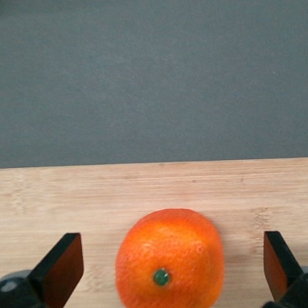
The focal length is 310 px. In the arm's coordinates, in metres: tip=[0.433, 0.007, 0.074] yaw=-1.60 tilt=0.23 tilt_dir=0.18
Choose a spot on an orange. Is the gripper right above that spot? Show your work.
Orange: at (171, 265)
Going straight down, the gripper lands at: (176, 247)
Error right in the image ≈ -0.003 m
Error up in the image ≈ -0.008 m
Image right, in the arm's axes = (cos(yaw), sin(yaw)) = (cos(-1.60), sin(-1.60)) = (-0.029, -1.000)
Image up, in the arm's axes = (-sin(yaw), cos(yaw)) = (1.000, -0.029)
Move = error right * image right + error up * image up = -0.003 * (-0.029, -1.000) + (-0.008) * (1.000, -0.029) = (-0.008, 0.003) m
Goal = tip + move = (0.433, 0.007) + (-0.008, 0.003) = (0.425, 0.010) m
Distance to move = sqrt((-0.008)^2 + 0.003^2) = 0.009 m
Lined up (within 0.02 m)? 0.009 < 0.02, so yes
